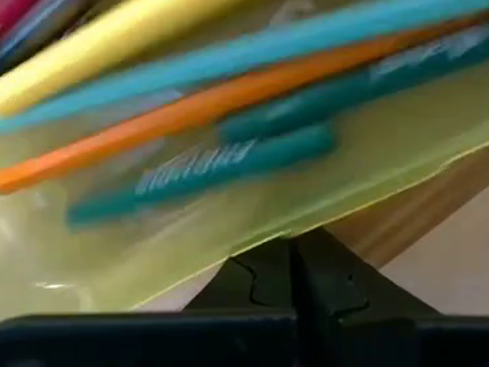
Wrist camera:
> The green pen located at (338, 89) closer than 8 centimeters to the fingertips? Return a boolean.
true
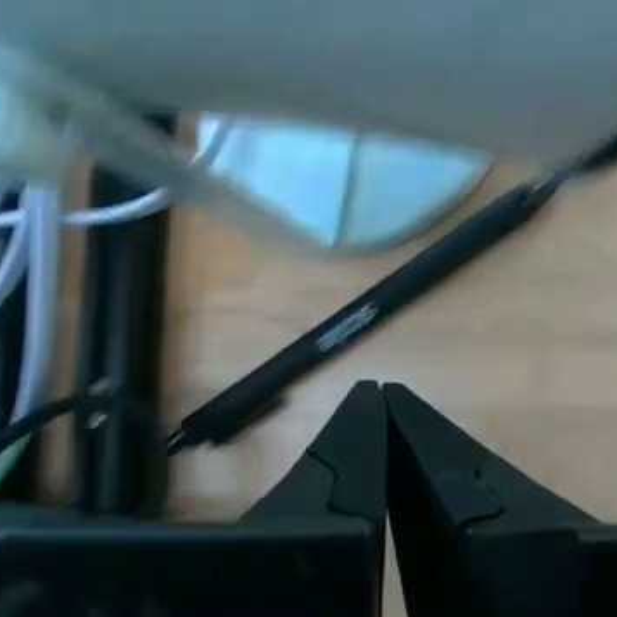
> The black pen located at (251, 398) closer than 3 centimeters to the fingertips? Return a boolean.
false
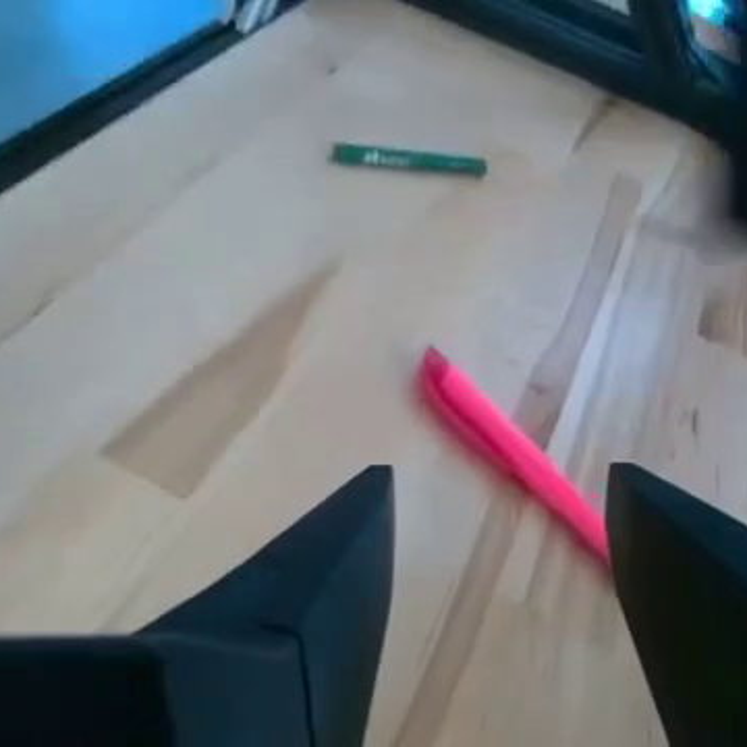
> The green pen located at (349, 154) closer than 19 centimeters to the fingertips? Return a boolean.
false
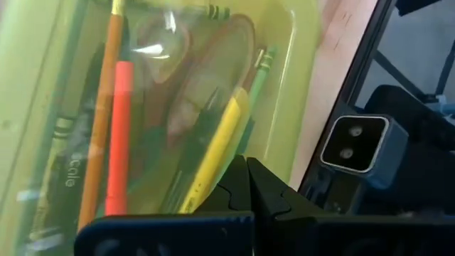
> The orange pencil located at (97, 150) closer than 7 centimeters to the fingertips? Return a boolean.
false
